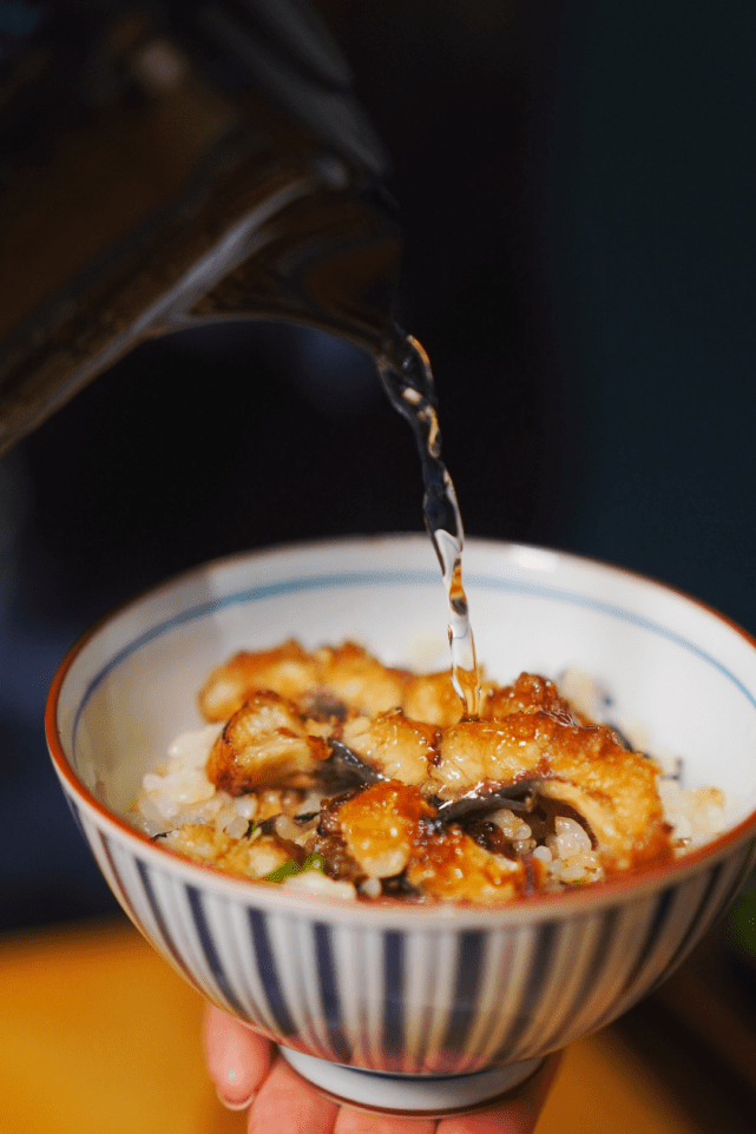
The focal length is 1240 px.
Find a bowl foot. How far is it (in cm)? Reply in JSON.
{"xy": [411, 1087], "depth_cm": 21.9}
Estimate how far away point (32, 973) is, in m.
0.30
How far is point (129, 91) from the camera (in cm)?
17.1
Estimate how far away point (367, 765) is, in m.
0.24
